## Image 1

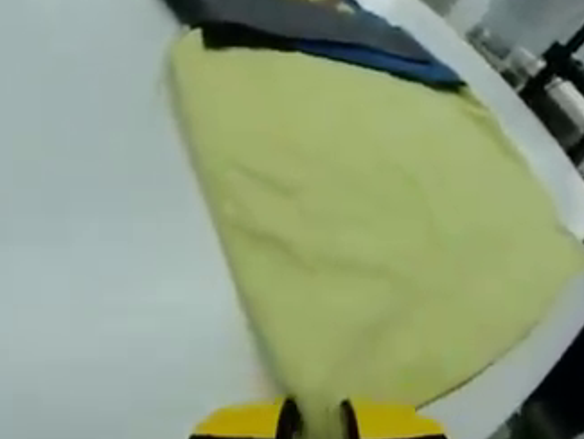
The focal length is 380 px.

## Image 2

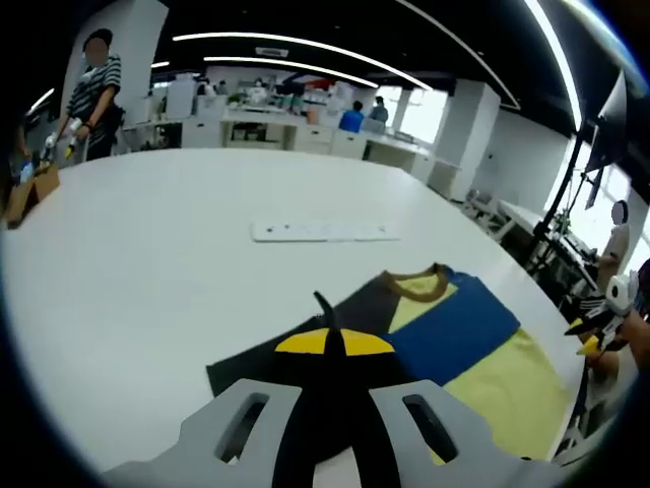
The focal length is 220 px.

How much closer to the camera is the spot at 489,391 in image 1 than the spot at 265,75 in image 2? 170.3 inches.
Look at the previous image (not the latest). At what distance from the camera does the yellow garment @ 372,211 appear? Approx. 8.0 inches.
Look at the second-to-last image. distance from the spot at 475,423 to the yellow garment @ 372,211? Approx. 4.8 inches.
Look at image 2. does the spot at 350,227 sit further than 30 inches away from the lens No.
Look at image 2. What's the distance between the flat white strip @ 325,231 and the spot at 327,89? Approx. 251.7 inches.
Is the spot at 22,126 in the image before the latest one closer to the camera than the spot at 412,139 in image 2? Yes.
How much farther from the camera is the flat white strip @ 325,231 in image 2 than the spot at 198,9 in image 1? 6.0 inches.
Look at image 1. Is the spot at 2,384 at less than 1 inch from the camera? No.
